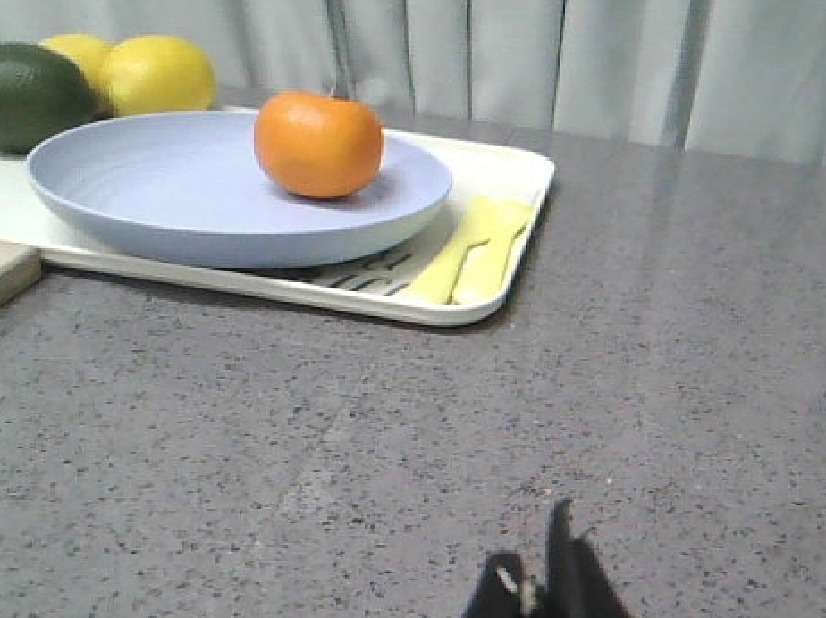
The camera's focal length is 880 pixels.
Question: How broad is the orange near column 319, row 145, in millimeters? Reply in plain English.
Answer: A grasp on the orange near column 319, row 145 requires a jaw opening of about 71 millimetres.

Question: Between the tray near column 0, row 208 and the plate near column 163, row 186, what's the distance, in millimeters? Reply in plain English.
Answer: The 3D distance between the tray near column 0, row 208 and the plate near column 163, row 186 comes to 88 millimetres.

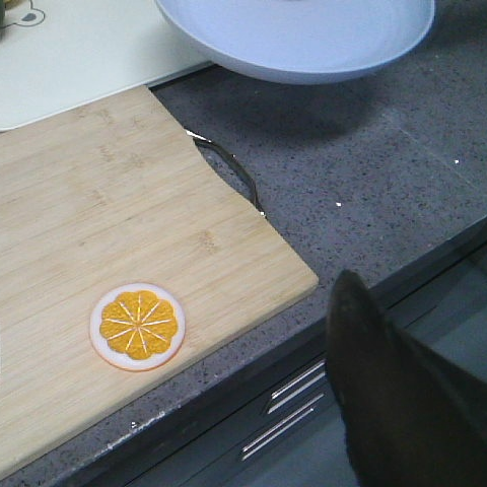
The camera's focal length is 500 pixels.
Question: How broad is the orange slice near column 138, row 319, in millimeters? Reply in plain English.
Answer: A grasp on the orange slice near column 138, row 319 requires a jaw opening of about 57 millimetres.

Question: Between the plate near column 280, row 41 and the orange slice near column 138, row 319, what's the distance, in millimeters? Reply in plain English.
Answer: The 3D distance between the plate near column 280, row 41 and the orange slice near column 138, row 319 comes to 252 millimetres.

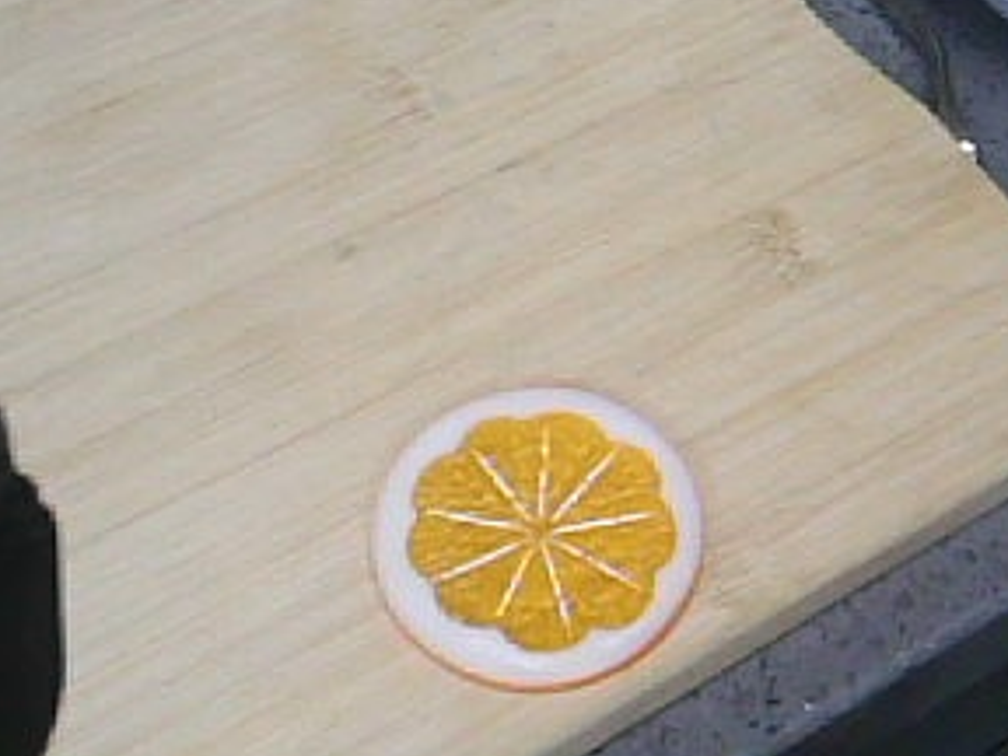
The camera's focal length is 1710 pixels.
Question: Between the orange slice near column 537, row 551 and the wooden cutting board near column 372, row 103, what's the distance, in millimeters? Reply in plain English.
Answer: The 3D distance between the orange slice near column 537, row 551 and the wooden cutting board near column 372, row 103 comes to 112 millimetres.

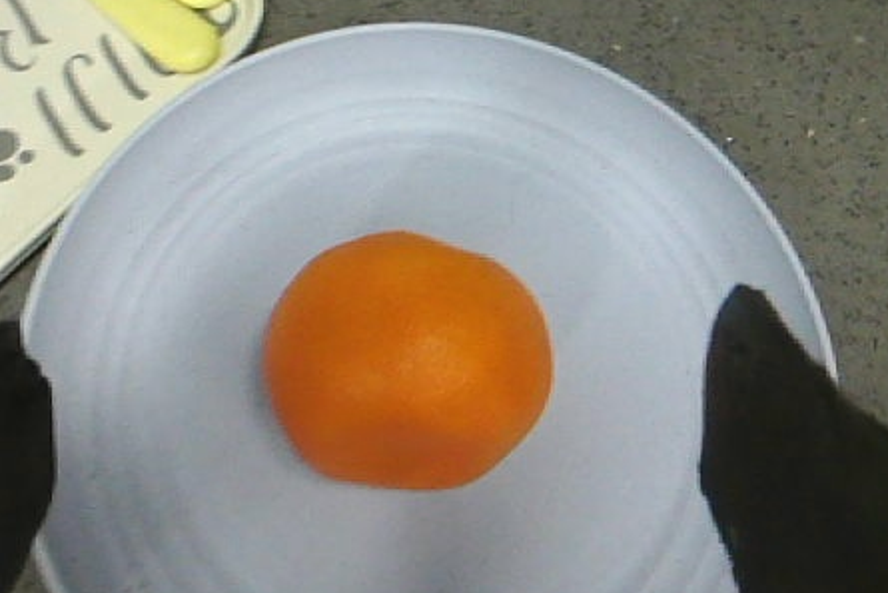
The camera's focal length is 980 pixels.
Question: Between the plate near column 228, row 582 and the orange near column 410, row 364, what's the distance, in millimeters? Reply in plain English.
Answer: The 3D distance between the plate near column 228, row 582 and the orange near column 410, row 364 comes to 96 millimetres.

